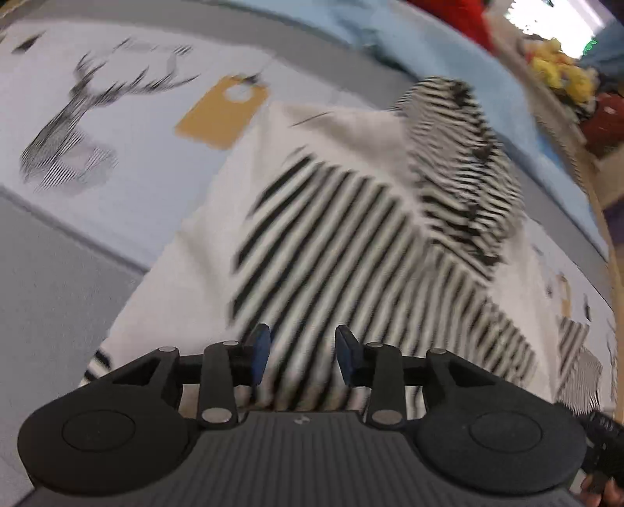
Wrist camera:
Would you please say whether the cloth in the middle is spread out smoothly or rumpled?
Rumpled and loosely bunched
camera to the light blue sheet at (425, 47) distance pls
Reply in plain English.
Estimated at 41.1 centimeters.
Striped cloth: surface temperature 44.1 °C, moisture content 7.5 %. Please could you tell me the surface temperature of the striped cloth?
The surface temperature of the striped cloth is 44.1 °C.
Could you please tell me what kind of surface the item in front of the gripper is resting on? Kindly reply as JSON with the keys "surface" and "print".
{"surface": "fabric-covered, like a bedspread", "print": "deer"}
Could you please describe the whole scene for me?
A dark two-fingered gripper is held open above a piece of white cloth with black stripes. The cloth lies on a grey and white printed cover, with a light blue cloth stretched out behind it. Some blurry, colourful items, including something yellow, are near a bright patch at the upper right.
